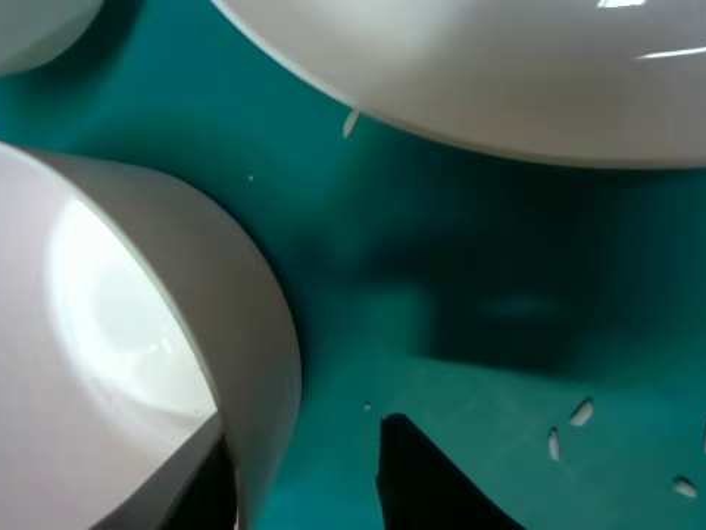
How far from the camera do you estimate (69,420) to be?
0.143m

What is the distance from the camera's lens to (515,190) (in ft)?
0.323

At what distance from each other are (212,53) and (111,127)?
0.040 m

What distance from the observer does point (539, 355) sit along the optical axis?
10.6cm

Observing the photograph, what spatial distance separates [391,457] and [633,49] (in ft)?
0.262

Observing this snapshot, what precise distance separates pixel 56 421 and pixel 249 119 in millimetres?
112

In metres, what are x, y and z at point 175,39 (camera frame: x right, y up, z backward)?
(-0.044, 0.057, -0.115)

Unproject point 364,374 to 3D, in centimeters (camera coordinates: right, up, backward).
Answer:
(0.3, -2.8, -12.3)

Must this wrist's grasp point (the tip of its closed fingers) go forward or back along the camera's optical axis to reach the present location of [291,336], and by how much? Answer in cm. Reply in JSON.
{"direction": "forward", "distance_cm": 2.5}

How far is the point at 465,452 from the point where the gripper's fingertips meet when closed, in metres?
0.045

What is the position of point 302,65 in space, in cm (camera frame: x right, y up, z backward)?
(-0.9, 3.6, -8.5)

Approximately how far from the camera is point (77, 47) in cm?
12.6

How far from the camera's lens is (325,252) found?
117 millimetres

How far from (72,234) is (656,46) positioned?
0.144 m

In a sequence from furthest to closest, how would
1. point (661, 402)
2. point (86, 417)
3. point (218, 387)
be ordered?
point (86, 417) > point (661, 402) > point (218, 387)

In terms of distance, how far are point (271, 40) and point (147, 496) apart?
3.01 inches

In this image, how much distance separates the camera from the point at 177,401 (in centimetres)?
14.3

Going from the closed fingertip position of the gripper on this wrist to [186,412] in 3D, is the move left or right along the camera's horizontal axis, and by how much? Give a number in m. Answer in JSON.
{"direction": "left", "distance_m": 0.042}

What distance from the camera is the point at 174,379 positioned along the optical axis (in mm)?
141

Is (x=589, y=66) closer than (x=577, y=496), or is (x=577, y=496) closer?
(x=589, y=66)

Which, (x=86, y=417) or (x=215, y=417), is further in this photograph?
(x=86, y=417)

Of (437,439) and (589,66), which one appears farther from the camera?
(437,439)

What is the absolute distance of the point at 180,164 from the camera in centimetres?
12.5

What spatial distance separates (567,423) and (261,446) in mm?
66

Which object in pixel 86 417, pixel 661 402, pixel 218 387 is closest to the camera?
pixel 218 387

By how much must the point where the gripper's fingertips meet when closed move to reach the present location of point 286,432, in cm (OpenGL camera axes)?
(-0.6, -0.4, -1.3)

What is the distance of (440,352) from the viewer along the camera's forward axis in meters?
0.114
